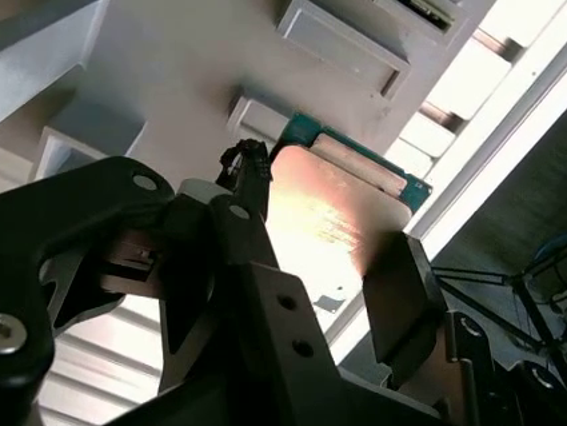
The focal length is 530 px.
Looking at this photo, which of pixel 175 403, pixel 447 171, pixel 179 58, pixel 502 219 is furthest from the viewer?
pixel 502 219

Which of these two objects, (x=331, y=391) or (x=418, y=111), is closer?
(x=331, y=391)

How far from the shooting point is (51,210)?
9.1 cm

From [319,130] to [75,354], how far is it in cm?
27.9

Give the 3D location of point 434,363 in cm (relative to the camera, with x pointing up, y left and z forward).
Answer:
(-3.2, -3.3, 11.1)

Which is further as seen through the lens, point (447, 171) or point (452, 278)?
point (452, 278)

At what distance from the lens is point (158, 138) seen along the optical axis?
26.0 centimetres

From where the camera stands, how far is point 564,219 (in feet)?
4.112

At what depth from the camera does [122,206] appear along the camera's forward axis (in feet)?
0.328

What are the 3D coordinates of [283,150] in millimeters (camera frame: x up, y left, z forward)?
(16, 0, 141)

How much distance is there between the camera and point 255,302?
0.086 metres

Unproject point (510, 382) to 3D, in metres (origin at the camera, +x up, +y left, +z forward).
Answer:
(-0.035, -0.048, 0.107)

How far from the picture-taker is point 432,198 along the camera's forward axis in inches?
10.98

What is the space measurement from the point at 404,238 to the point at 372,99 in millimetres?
111

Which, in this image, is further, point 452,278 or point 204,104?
point 452,278

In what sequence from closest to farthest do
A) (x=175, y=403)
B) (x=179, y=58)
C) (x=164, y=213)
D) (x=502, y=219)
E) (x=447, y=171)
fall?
(x=175, y=403) < (x=164, y=213) < (x=179, y=58) < (x=447, y=171) < (x=502, y=219)

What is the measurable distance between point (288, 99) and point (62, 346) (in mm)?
225

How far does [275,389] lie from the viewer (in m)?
0.072

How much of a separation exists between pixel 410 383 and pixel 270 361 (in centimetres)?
5.4

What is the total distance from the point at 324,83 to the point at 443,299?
138mm

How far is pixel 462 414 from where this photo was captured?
0.285 feet

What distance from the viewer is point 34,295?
73mm
